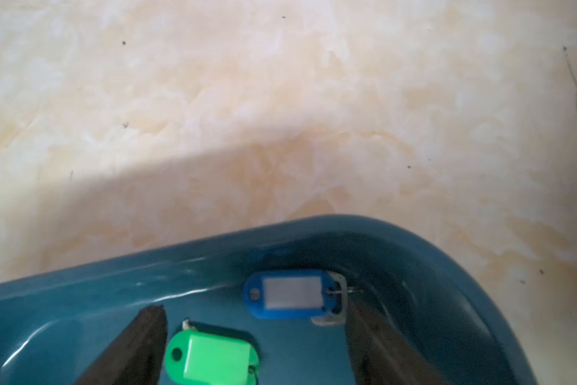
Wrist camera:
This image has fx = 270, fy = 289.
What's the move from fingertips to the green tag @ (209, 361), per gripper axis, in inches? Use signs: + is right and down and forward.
(-0.9, +2.0, +0.7)

